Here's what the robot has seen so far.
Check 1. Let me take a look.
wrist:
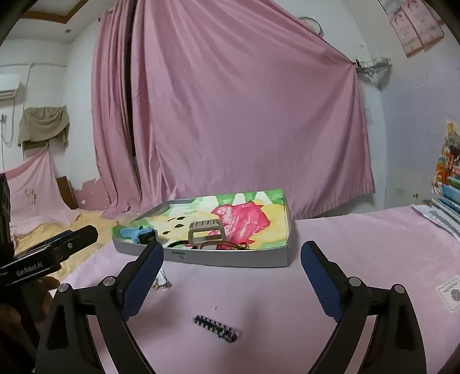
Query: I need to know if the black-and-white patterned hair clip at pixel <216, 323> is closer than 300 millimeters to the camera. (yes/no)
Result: Yes
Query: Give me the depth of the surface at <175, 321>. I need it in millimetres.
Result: 158 millimeters
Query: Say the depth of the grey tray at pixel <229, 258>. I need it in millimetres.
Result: 242 millimeters
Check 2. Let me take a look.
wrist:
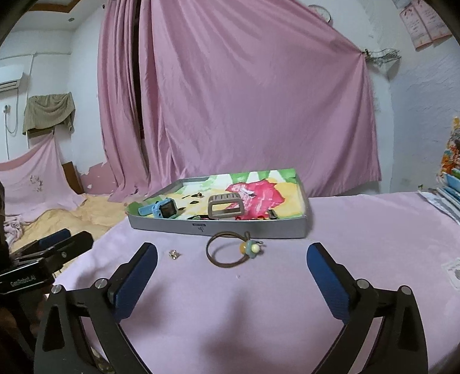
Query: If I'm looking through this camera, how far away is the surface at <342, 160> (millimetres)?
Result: 950 millimeters
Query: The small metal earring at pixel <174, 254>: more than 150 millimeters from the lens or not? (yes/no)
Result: Yes
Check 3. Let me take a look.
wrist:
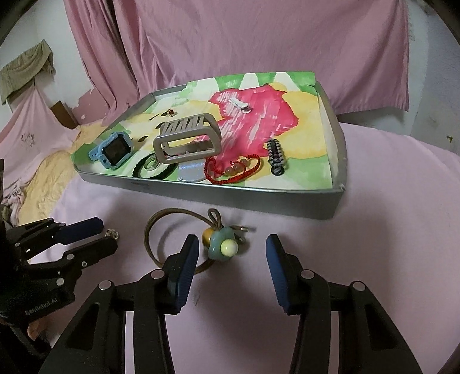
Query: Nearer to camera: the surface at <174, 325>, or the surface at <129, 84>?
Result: The surface at <174, 325>
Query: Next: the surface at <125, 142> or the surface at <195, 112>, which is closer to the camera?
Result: The surface at <125, 142>
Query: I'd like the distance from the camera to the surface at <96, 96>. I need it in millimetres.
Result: 1303 millimeters
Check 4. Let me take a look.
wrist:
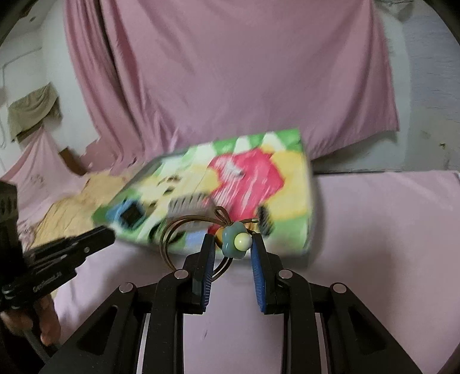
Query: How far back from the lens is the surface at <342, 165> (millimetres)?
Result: 1064 millimeters
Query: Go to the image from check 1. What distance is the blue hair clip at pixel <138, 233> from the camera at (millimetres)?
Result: 294 millimeters
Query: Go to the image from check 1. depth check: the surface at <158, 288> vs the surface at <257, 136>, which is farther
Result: The surface at <257, 136>
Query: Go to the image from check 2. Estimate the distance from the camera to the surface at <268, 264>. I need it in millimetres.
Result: 212 millimeters
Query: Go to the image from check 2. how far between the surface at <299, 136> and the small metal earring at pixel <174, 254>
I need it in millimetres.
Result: 982 millimeters
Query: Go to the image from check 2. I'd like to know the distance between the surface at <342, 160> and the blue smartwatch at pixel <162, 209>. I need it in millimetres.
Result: 1039 millimeters
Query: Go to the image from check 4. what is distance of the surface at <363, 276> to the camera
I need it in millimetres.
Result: 123 millimeters
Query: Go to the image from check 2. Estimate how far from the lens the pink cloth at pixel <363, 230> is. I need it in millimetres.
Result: 230 millimeters
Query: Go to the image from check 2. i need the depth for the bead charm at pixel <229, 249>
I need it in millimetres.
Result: 251 millimeters
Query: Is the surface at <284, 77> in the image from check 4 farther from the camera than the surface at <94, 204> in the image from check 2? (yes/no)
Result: No
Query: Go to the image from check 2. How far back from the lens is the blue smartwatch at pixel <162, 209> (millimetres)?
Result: 342 millimeters
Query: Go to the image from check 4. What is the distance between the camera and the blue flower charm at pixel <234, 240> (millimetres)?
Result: 117 millimeters
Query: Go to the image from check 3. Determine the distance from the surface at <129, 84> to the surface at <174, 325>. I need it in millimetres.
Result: 1518 millimeters
